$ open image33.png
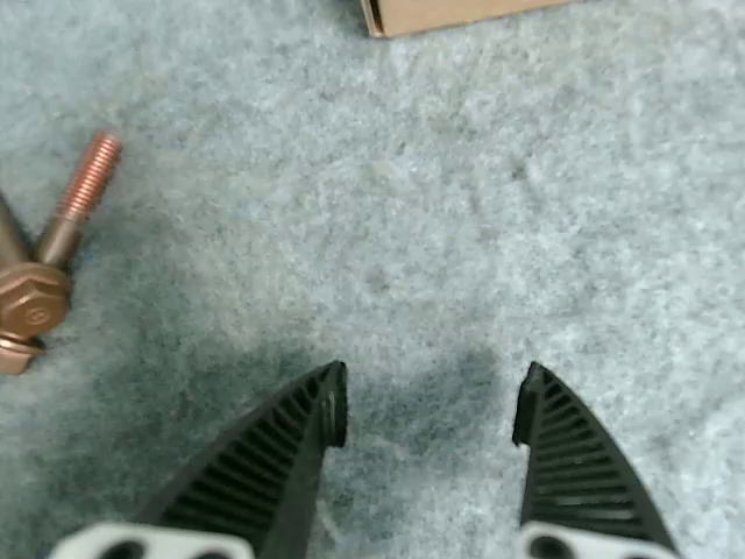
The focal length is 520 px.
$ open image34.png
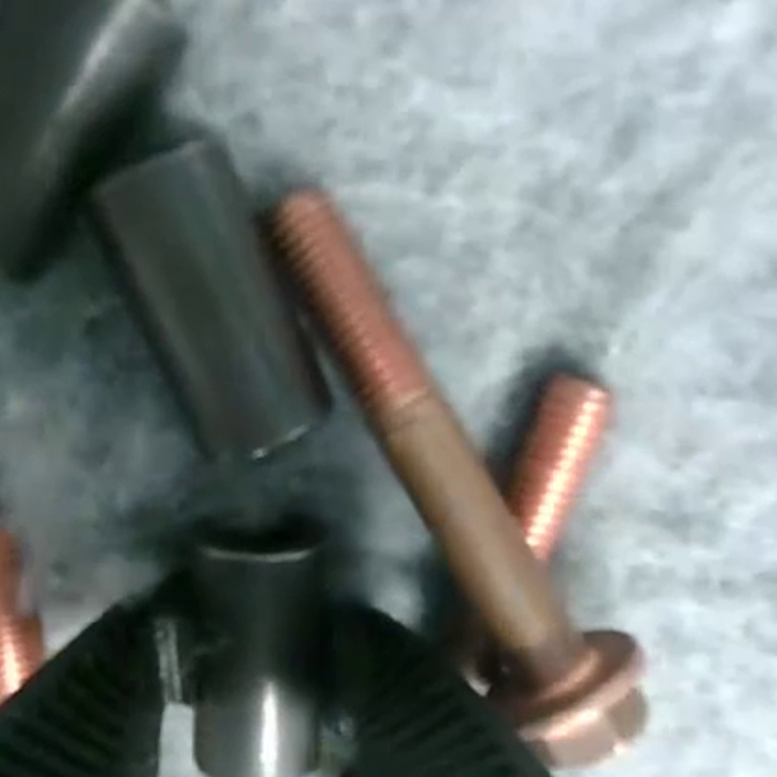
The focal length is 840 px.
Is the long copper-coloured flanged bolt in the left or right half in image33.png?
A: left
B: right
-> A
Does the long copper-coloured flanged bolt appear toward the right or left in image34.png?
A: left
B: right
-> B
